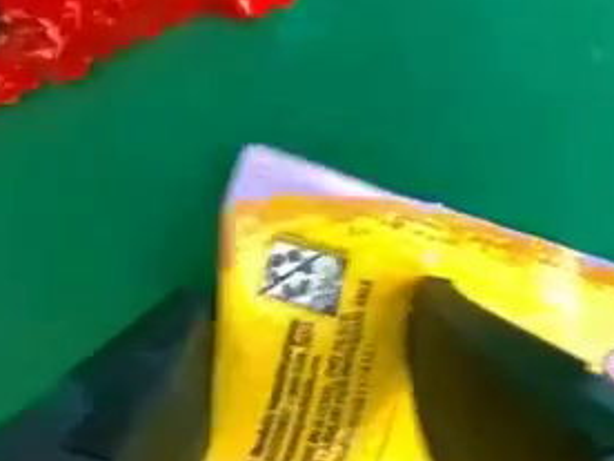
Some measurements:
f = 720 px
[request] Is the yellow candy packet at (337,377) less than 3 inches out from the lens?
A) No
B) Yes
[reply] A
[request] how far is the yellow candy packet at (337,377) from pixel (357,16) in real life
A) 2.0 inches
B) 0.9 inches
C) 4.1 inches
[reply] A
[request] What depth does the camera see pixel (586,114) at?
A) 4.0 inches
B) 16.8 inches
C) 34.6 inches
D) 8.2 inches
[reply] A
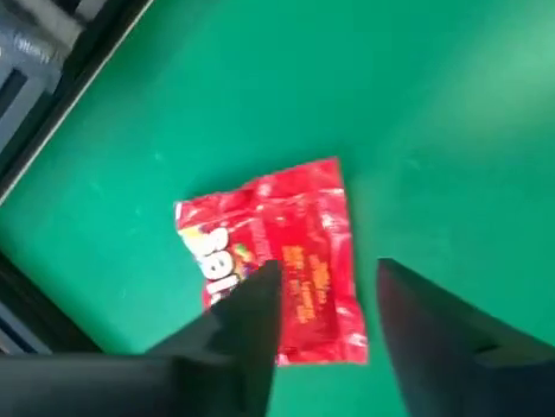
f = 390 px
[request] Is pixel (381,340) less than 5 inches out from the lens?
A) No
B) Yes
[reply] A
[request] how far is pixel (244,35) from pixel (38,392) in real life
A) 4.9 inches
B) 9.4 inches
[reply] A
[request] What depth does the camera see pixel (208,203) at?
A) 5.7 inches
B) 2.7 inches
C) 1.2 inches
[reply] A
